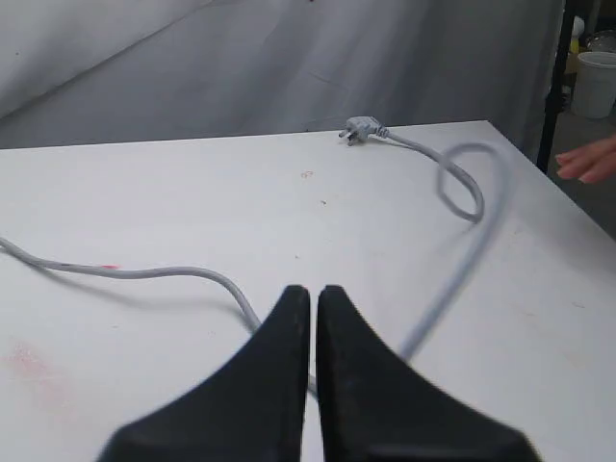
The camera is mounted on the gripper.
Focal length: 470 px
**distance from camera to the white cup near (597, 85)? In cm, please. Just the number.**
233.1

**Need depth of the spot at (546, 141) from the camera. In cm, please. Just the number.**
89.8

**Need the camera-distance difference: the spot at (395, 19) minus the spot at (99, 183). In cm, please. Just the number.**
35.1

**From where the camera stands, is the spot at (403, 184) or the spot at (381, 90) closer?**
spot at (403, 184)

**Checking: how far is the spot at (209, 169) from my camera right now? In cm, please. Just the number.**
59.3

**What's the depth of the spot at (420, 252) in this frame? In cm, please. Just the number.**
43.9

